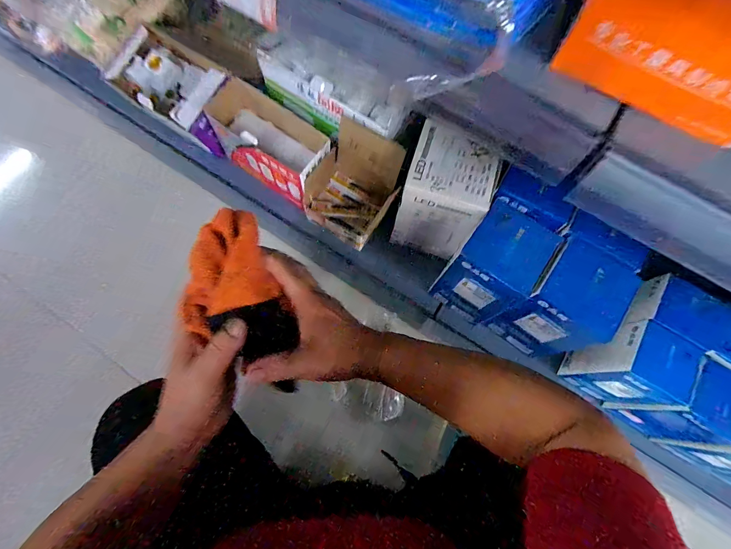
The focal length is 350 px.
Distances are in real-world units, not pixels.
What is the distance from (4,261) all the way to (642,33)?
63.0 cm

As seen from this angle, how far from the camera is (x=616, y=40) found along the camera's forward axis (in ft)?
0.727

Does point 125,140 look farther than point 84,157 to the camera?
Yes

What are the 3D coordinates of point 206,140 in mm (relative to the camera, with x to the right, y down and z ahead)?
(-306, -258, 670)

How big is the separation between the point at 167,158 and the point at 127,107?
0.119 m

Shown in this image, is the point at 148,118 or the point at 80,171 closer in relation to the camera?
the point at 80,171

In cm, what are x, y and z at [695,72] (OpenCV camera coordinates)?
(19.9, -12.2, 21.1)

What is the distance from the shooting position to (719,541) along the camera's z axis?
2.459ft

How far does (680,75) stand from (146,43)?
0.828 meters

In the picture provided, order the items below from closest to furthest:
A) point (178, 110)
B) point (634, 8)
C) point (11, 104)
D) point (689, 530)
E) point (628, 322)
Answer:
1. point (634, 8)
2. point (11, 104)
3. point (628, 322)
4. point (178, 110)
5. point (689, 530)

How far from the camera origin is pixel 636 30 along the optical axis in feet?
0.698

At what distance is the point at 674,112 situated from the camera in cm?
24.0

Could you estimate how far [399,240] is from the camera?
606mm

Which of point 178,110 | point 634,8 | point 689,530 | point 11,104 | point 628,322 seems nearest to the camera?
point 634,8

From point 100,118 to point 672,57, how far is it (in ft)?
2.488

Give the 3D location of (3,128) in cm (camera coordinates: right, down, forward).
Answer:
(-44.1, -17.7, 42.5)

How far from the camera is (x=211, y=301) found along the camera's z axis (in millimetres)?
271

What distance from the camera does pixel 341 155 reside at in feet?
2.074

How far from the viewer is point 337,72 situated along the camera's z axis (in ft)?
1.784

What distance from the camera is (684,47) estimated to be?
205mm

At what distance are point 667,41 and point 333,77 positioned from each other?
0.447 meters

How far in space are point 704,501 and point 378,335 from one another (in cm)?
95.6

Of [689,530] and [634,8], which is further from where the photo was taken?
[689,530]
